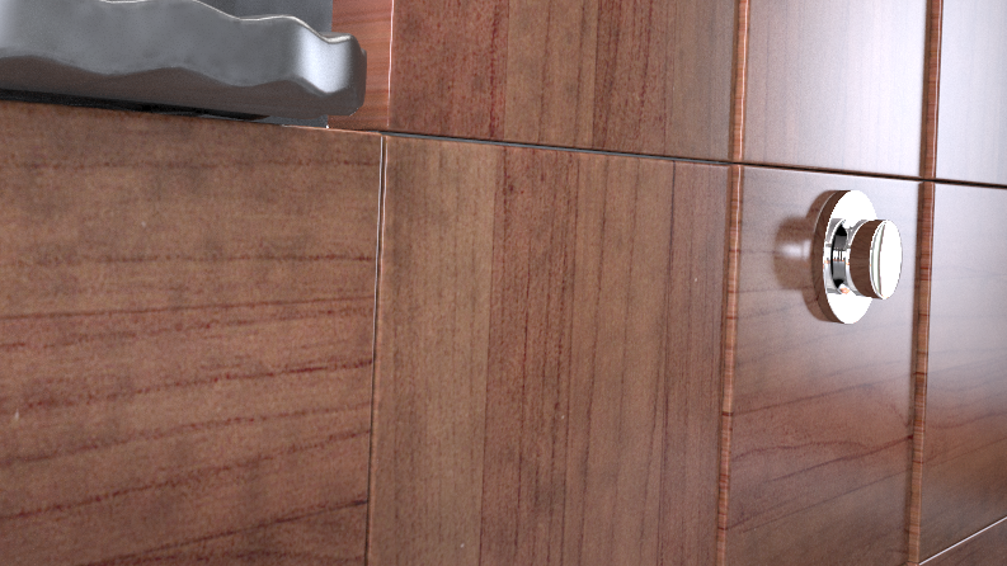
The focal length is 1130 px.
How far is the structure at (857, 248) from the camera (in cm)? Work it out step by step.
Edge pixels: (852, 190), (852, 323)
Physical span: about 9.6 cm
Span in pixels = 323 - 190 = 133 px
Depth = focal length * physical span / span in pixels = 1130 * 9.6 / 133 = 81.6 cm
